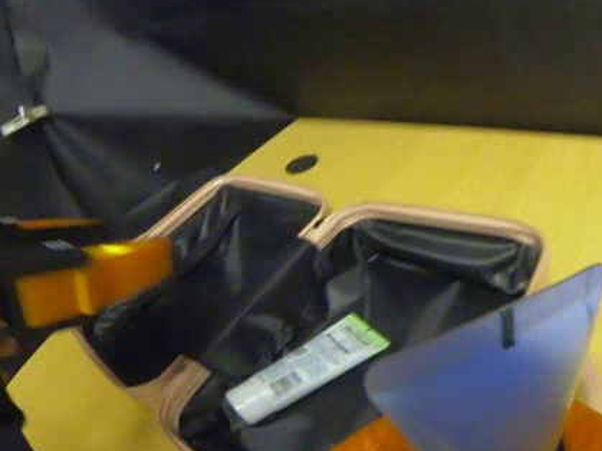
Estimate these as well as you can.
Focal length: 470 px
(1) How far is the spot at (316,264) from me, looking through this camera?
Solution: Approximately 44.4 centimetres.
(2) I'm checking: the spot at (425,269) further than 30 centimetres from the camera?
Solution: Yes.
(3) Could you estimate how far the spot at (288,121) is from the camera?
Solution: Approximately 79.2 centimetres.
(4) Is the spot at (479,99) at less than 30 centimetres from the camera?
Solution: No.
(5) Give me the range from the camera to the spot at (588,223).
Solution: Approximately 39.8 centimetres.
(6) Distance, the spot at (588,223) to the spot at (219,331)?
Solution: Approximately 37.6 centimetres.
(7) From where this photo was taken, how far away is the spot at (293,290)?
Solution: Approximately 42.8 centimetres.
